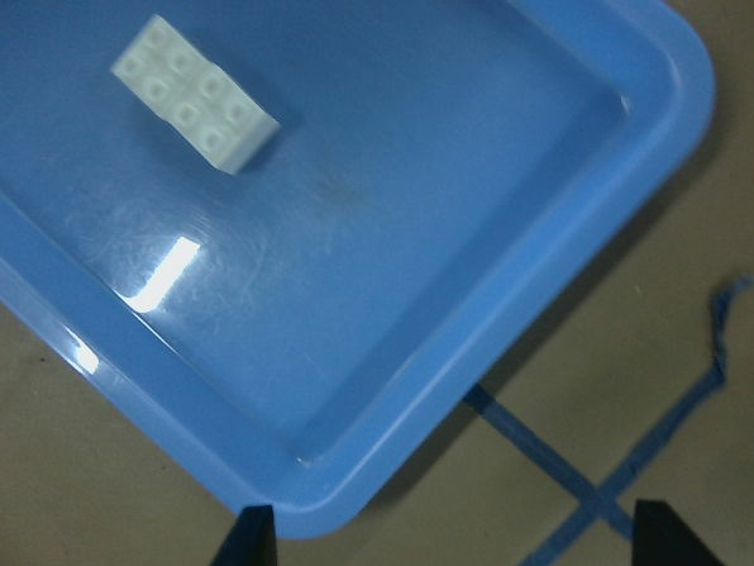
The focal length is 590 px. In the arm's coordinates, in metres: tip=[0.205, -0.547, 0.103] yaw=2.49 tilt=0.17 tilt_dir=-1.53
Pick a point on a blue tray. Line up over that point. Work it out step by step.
Blue tray: pixel (291, 315)
Going straight down, the gripper lands at: (460, 435)
Error right in the picture ≈ -0.077 m
Error up in the picture ≈ 0.056 m
Picture right, in the arm's axes = (cos(yaw), sin(yaw)) = (cos(2.49), sin(2.49)) = (-0.795, 0.606)
Picture up, in the arm's axes = (-sin(yaw), cos(yaw)) = (-0.606, -0.795)
Move = error right × picture right + error up × picture up = -0.077 × (-0.795, 0.606) + 0.056 × (-0.606, -0.795) = (0.027, -0.091) m
Goal = tip + move = (0.205, -0.547) + (0.027, -0.091) = (0.232, -0.638) m
Length of the move = √(0.027² + (-0.091)²) = 0.095 m
Lined up before the move (within 0.02 m)? 0.095 ≥ 0.02, so no
